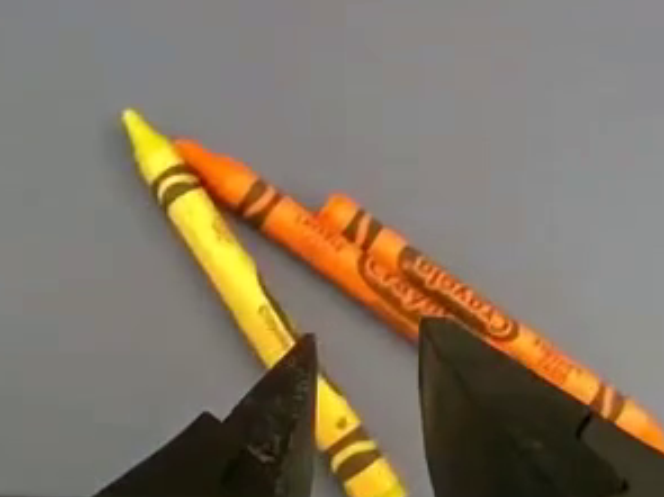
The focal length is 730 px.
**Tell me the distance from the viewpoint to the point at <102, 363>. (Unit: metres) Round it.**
Measured from the camera, the point at <102, 363> is 0.12m away.

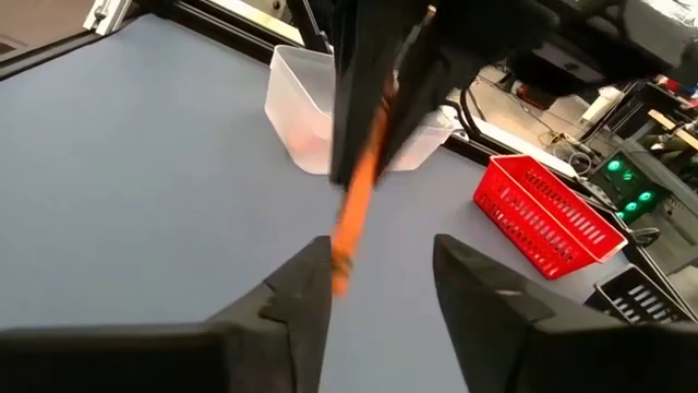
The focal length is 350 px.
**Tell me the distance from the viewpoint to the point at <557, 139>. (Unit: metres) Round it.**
Measured from the camera, the point at <557, 139> is 3.95m away.

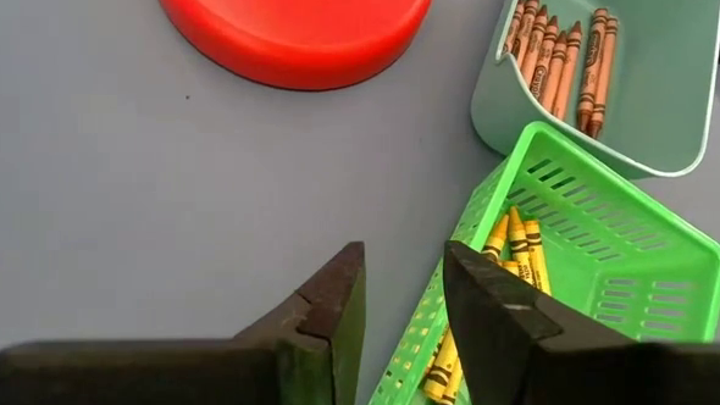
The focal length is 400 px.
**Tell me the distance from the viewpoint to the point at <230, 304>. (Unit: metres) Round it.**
Measured from the camera, the point at <230, 304> is 0.17m away.

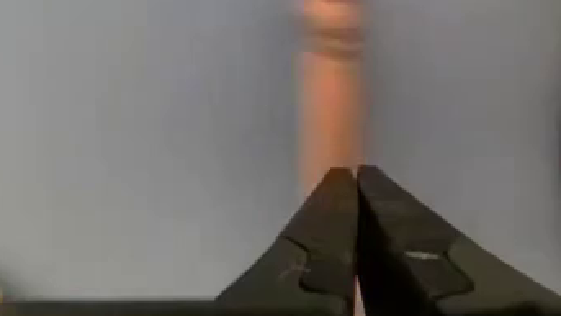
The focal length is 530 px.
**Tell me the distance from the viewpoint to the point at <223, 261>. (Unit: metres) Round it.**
Measured from the camera, the point at <223, 261> is 0.13m away.

